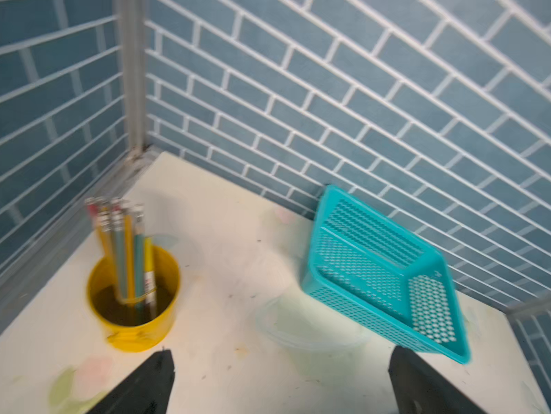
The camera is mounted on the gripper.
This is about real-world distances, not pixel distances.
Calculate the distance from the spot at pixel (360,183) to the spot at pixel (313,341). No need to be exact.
Around 33 centimeters.

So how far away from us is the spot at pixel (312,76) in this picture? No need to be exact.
42 centimeters, roughly.

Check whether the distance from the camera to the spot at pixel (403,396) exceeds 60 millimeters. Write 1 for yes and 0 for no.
1

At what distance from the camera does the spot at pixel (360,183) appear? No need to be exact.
It's 54 centimeters away.

